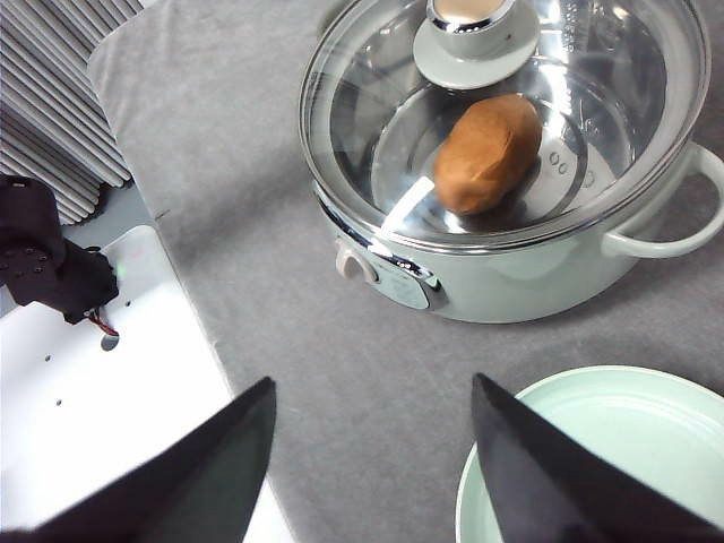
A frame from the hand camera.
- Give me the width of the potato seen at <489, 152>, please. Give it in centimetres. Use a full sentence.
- The true width of the potato seen at <489, 152> is 6.0 cm.
